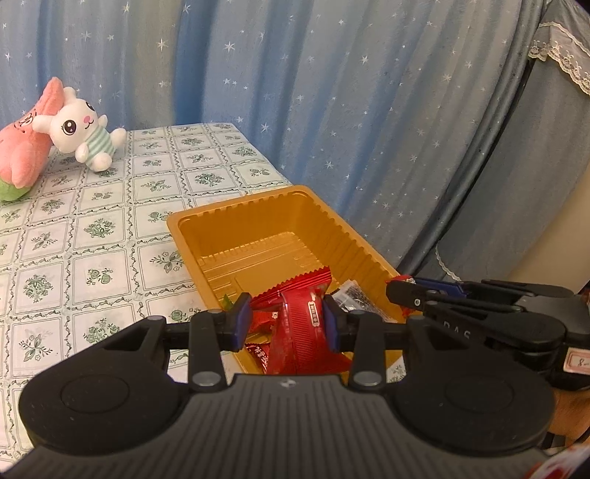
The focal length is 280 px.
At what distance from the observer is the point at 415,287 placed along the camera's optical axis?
187 mm

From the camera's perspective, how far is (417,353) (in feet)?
0.237

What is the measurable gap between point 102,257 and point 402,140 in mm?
1068

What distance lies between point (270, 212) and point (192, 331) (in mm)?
316

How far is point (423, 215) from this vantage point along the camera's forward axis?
1148 mm

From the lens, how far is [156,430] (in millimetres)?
40

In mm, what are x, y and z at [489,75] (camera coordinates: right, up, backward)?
(761, 597, -700)

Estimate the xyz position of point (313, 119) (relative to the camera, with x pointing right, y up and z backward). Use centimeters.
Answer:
(8.3, 36.1, -82.0)

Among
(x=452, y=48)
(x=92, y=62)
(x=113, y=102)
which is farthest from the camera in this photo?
(x=452, y=48)

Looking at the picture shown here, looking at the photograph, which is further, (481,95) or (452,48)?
(481,95)

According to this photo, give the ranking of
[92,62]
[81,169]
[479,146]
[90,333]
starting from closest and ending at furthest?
[90,333]
[81,169]
[92,62]
[479,146]

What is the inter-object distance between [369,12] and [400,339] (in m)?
0.840

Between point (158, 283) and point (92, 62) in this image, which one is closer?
point (158, 283)

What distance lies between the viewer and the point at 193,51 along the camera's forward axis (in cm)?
60.2

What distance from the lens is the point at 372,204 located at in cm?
121.0

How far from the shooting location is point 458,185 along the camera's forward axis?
1.017 meters

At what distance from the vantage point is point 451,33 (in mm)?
662

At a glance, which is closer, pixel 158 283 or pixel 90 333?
pixel 90 333

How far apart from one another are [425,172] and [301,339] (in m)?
1.133

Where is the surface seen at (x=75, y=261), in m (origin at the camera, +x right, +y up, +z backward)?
(-0.291, -0.038, -0.294)

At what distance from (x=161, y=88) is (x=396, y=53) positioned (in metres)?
0.702

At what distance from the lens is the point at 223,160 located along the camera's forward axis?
54.9 cm

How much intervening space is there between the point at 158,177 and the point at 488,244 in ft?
3.735
